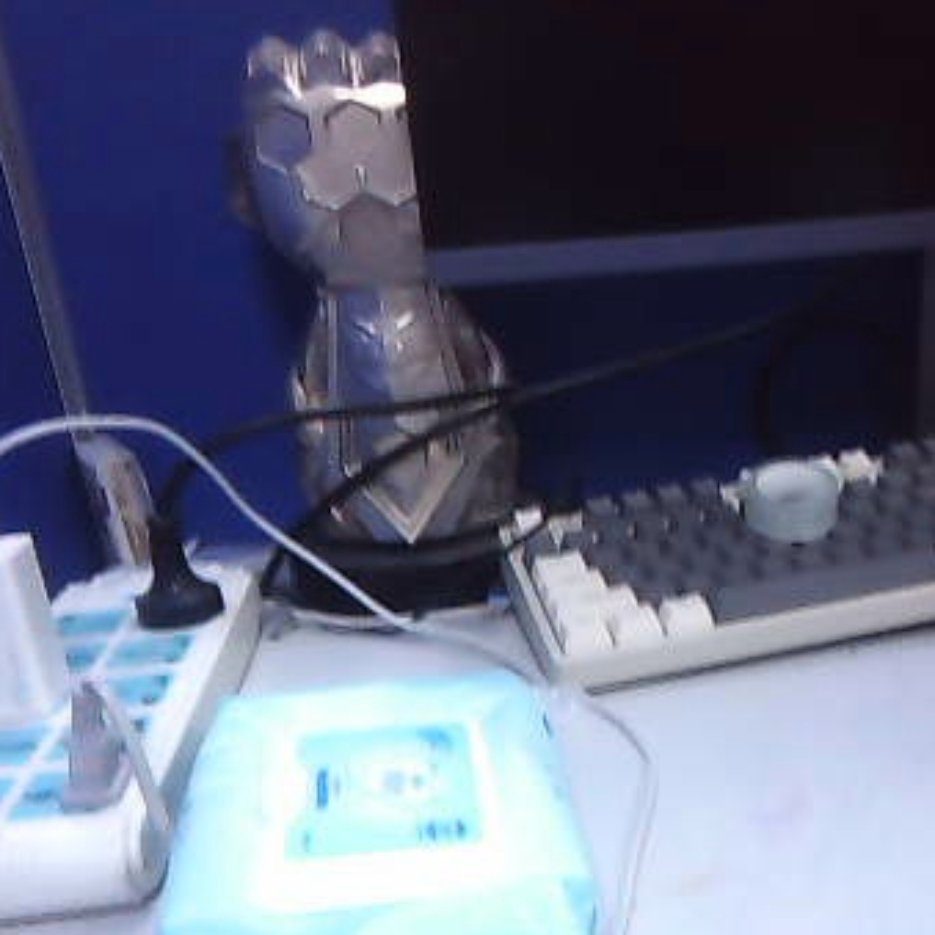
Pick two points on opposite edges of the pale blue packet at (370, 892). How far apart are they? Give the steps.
Actual span ≈ 12.0 cm
Edge pixels: (161, 914), (592, 869)
Apparent span = √((592 − 161)² + (914 − 869)²) = 433 px
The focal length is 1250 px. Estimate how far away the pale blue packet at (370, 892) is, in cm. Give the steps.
Depth = focal length × actual span ÷ apparent span = 1250 × 12.0 ÷ 433 = 34.6 cm
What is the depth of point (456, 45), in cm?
54.5
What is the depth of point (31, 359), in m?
0.698
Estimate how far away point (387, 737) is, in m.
0.435
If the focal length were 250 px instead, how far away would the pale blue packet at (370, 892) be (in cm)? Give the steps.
Depth = focal length × actual span ÷ apparent span = 250 × 12.0 ÷ 433 = 6.9 cm
